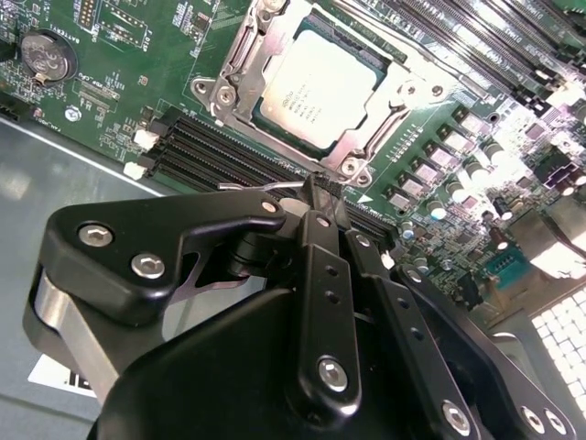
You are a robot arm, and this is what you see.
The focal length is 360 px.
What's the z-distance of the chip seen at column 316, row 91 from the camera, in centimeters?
16.0 cm

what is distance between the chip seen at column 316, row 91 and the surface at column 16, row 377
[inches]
6.0 in

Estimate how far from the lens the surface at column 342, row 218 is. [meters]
0.142 m

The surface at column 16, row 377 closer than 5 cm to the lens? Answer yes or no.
no

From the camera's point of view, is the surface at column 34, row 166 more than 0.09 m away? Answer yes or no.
yes

